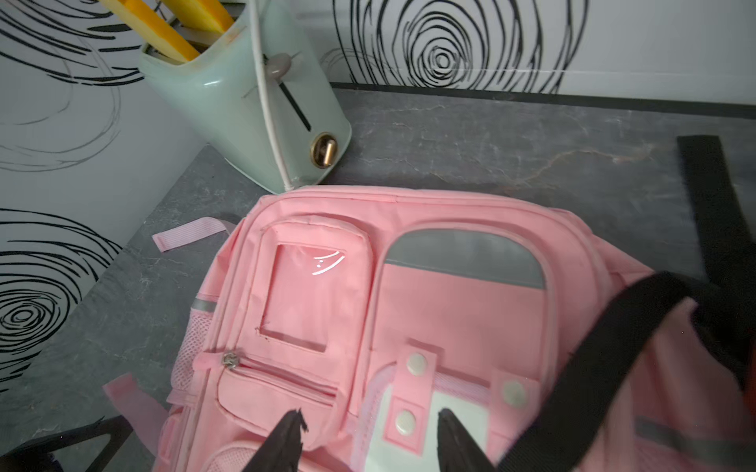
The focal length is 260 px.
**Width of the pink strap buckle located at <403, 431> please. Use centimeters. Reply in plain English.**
In reality, the pink strap buckle located at <403, 431> is 2.4 cm wide.

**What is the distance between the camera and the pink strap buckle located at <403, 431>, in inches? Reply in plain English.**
The distance between the lens and the pink strap buckle located at <403, 431> is 6.6 in.

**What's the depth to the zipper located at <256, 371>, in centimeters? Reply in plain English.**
The zipper located at <256, 371> lies at roughly 21.2 cm from the camera.

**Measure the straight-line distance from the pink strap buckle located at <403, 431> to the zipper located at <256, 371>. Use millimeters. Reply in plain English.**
The vector from the pink strap buckle located at <403, 431> to the zipper located at <256, 371> has a length of 122 mm.

